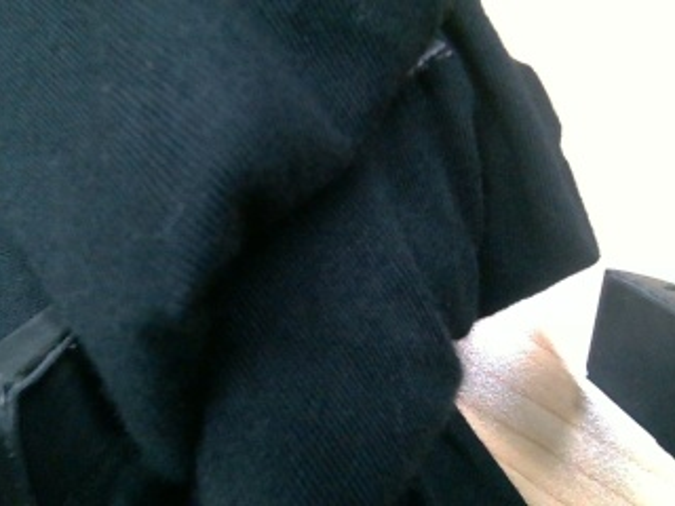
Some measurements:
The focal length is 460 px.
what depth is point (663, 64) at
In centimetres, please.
13.9 centimetres
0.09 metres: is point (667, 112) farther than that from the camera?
Yes
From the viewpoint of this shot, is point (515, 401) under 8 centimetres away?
No
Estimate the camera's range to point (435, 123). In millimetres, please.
66 millimetres
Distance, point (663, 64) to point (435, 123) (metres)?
0.118 metres
